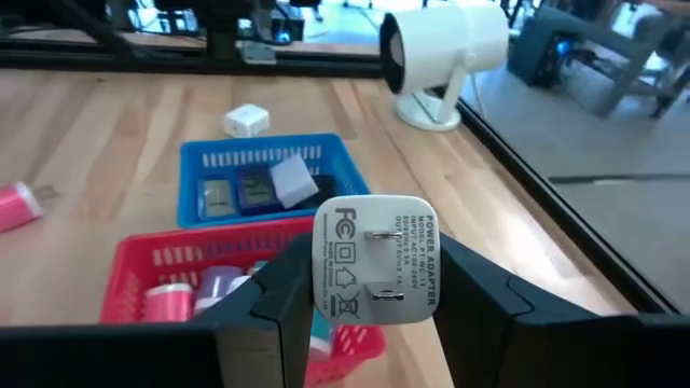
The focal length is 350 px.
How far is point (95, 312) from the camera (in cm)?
25.4
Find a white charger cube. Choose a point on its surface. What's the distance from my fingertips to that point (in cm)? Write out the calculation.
Where the fingertips would meet: at (376, 250), depth ≈ 10.9 cm
White charger cube: at (374, 259), depth ≈ 9.1 cm
Ahead = object depth − fingertip depth = 9.1 − 10.9 = -1.8 cm
Right of the fingertips ≈ -0.2 cm
Down from the fingertips ≈ -0.1 cm
Straight-line distance = √(ahead² + right² + down²) = √((-1.8)² + (-0.2)² + (-0.1)²) = 1.8 cm
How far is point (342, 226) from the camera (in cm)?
9.3
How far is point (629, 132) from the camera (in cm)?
254.2
